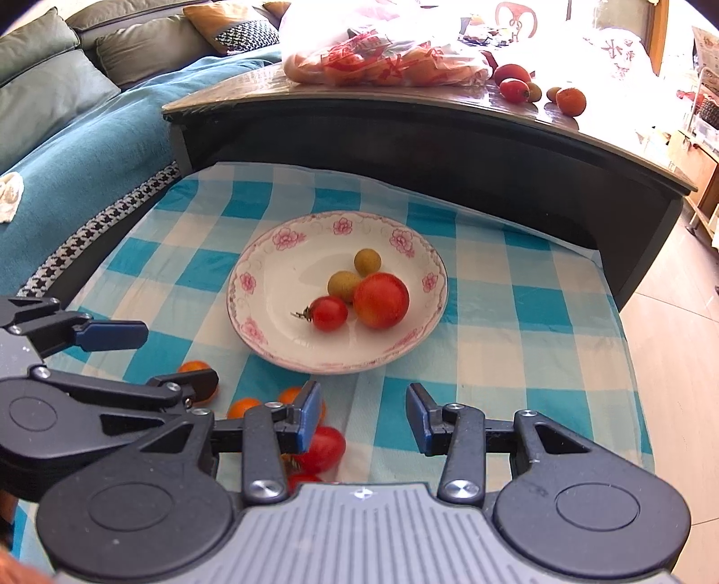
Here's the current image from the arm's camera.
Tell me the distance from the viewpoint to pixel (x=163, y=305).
29 cm.
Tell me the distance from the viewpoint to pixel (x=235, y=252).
It's 34 cm away.
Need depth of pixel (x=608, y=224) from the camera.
The depth is 30 cm.
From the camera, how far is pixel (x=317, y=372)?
I'd estimate 22 cm.
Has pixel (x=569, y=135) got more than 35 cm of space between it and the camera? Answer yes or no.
No.
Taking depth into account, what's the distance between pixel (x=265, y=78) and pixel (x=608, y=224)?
Close to 48 cm.
